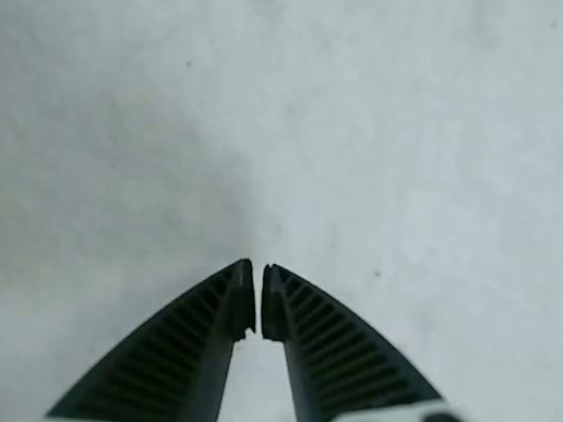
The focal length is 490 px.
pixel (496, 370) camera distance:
150 mm
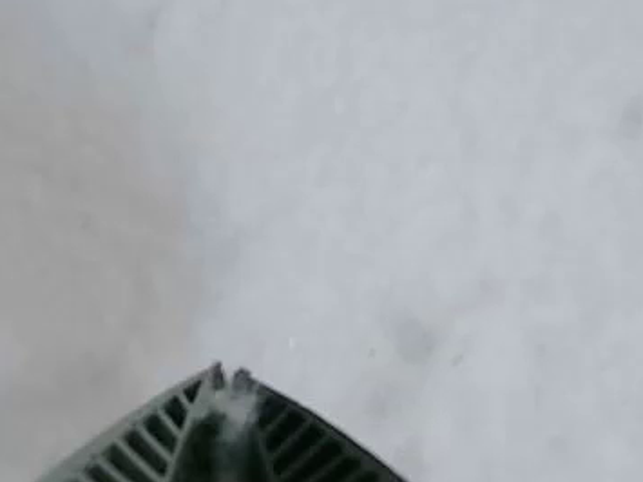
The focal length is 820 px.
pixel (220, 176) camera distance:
144 mm
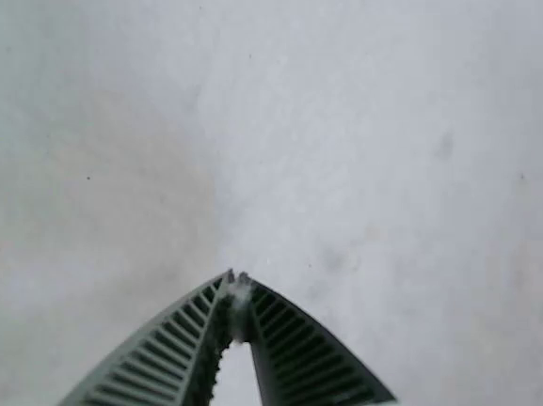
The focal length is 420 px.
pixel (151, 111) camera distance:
142 mm
